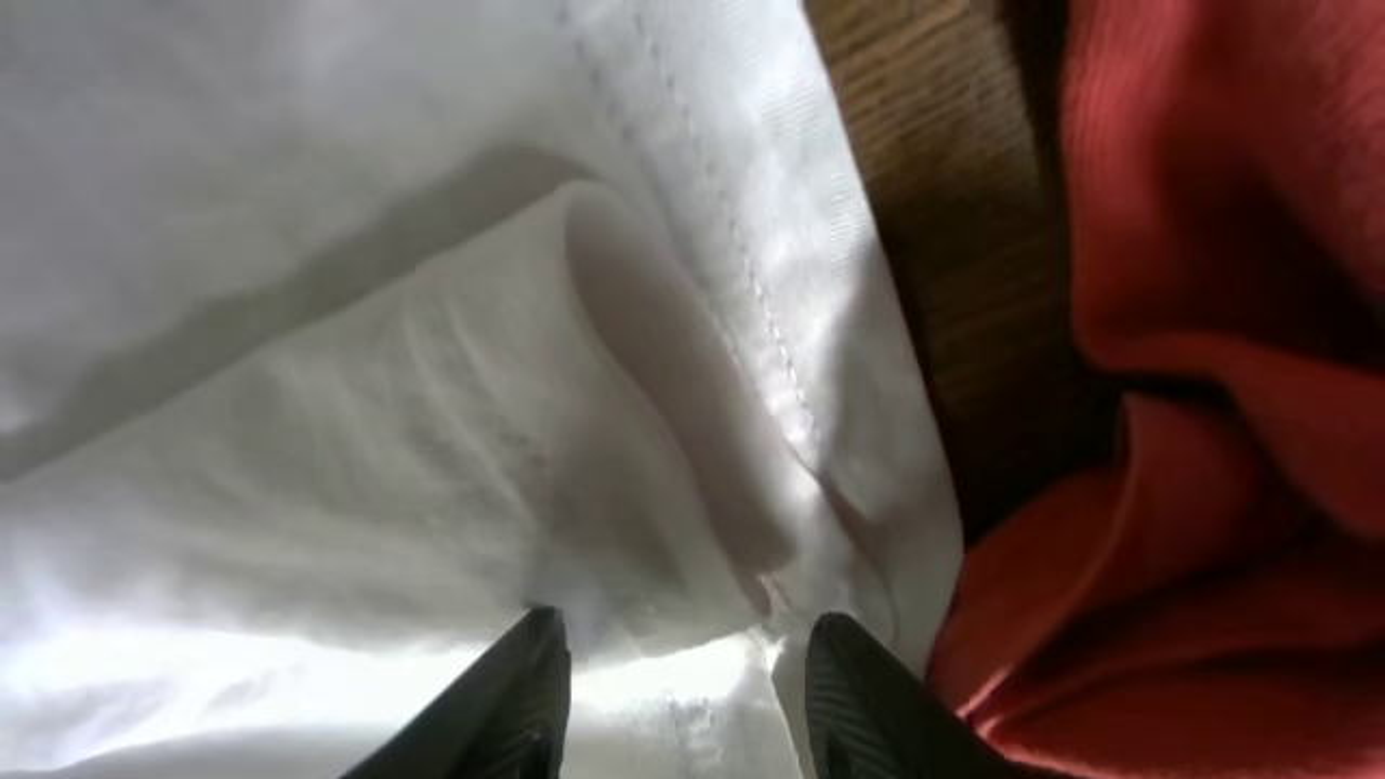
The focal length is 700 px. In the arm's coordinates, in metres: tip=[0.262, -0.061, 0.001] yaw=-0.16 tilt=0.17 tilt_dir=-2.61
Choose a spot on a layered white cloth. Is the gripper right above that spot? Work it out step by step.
Layered white cloth: at (323, 325)
Spot straight below the gripper: (687, 628)
Gap right in the image ≈ -0.048 m
Gap up in the image ≈ 0.040 m
Image right, in the arm's axes = (cos(yaw), sin(yaw)) = (cos(-0.16), sin(-0.16)) = (0.987, -0.159)
Image up, in the arm's axes = (-sin(yaw), cos(yaw)) = (0.159, 0.987)
Move = gap right × image right + gap up × image up = -0.048 × (0.987, -0.159) + 0.040 × (0.159, 0.987) = (-0.041, 0.047) m
Goal = tip + move = (0.262, -0.061) + (-0.041, 0.047) = (0.221, -0.014) m
Distance to move = √((-0.041)² + 0.047²) = 0.062 m
Lined up (within 0.02 m)? 0.062 ≥ 0.02, so no
